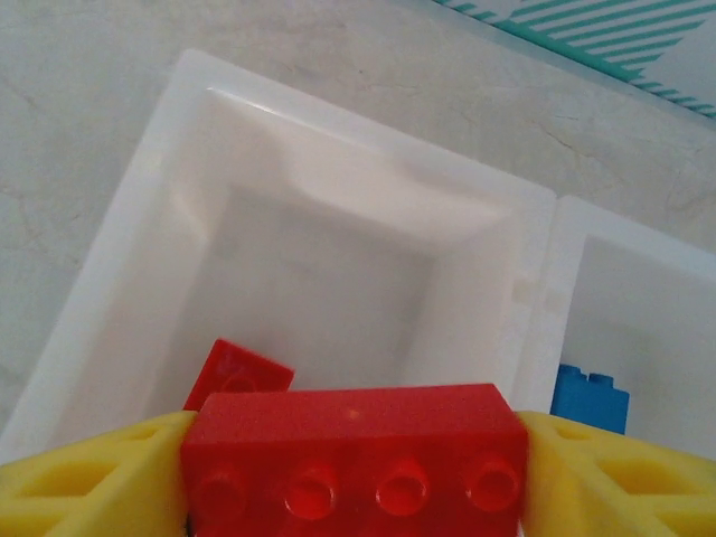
> Suppose two copies of the blue brick near 590,402 slid sideways at the same speed in opposite directions. Which way, right or left, is the one that exits the photo first going?
right
> In a nearest-first ordering of the red lego near 398,461 and the blue brick near 590,402 by distance from the camera, would placing the blue brick near 590,402 first be wrong or correct?
wrong
> In this photo, which way should my eyes move to go from the blue brick near 590,402 to the red lego near 398,461, right or left?
left
